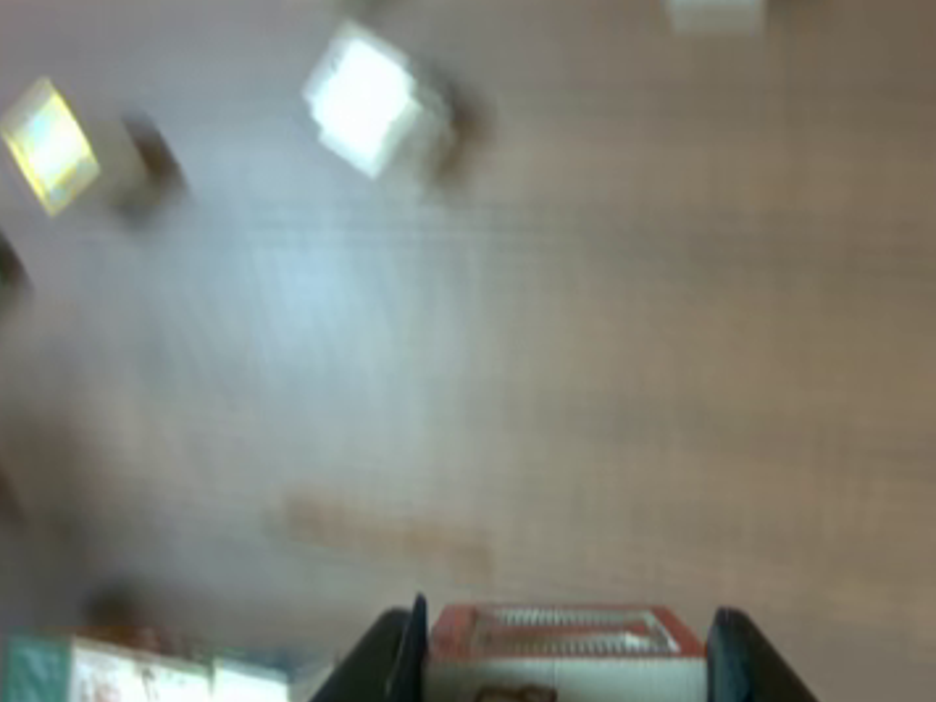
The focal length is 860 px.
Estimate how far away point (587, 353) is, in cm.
28.3
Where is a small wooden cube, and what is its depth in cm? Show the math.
Position in the image: (74, 153)
Opposite edges: (22, 171), (123, 121)
Apparent size = √((123 − 22)² + (171 − 121)²) = 113 px
Real size ≈ 4.2 cm
Distance from the camera = focal length × real size ÷ apparent size = 860 × 4.2 ÷ 113 = 32.0 cm
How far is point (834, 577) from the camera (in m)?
0.256
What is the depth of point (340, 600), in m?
0.301
